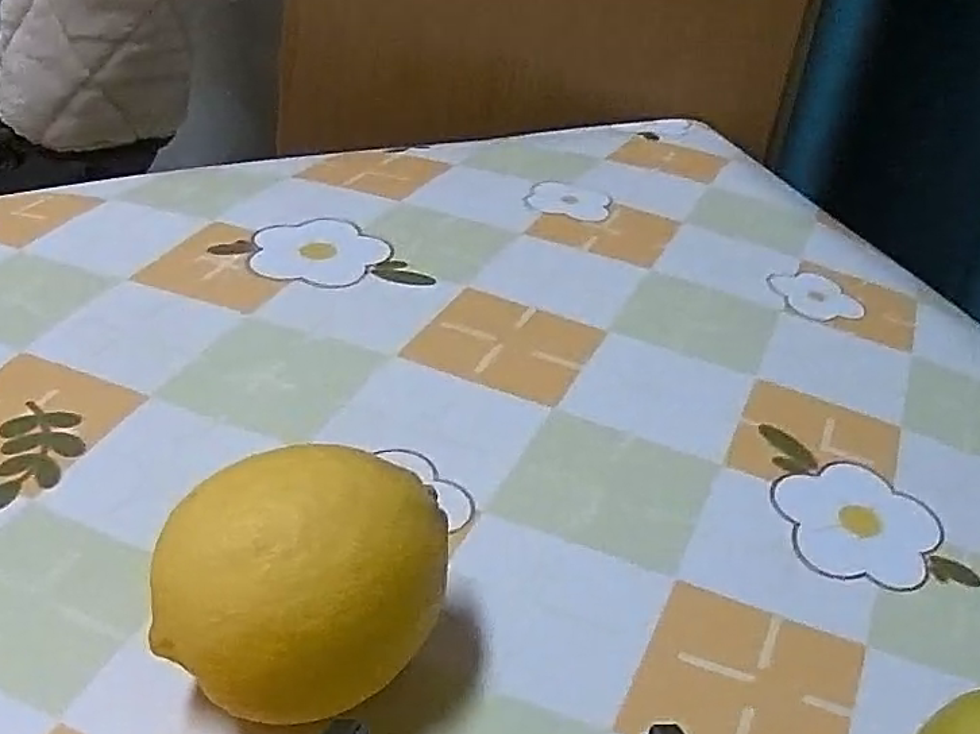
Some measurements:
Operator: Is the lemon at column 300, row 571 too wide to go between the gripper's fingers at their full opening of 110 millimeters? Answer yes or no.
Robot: No.
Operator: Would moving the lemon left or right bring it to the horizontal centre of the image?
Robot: Right.
